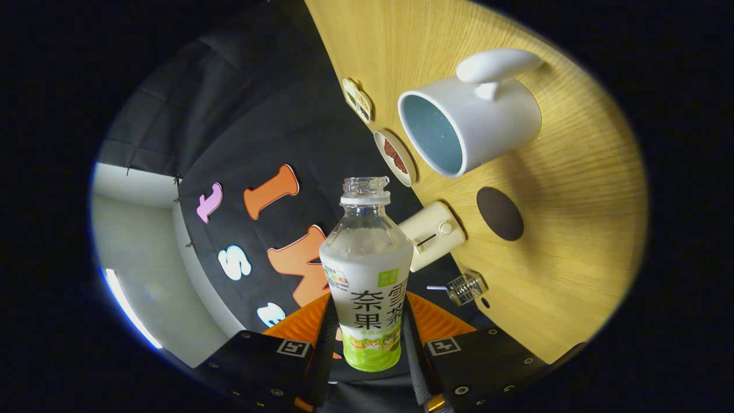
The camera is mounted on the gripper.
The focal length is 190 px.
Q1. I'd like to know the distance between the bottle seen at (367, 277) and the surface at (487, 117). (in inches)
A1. About 5 inches.

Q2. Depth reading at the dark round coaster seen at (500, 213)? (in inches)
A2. About 9 inches.

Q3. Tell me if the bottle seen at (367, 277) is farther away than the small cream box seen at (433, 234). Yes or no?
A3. No.

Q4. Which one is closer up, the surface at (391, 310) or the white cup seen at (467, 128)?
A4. The white cup seen at (467, 128).

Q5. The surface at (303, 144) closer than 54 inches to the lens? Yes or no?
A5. Yes.

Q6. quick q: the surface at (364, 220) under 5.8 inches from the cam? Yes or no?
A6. Yes.

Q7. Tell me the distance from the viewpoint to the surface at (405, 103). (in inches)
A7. About 4 inches.

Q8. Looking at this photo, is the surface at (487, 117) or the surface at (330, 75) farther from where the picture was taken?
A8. The surface at (330, 75).

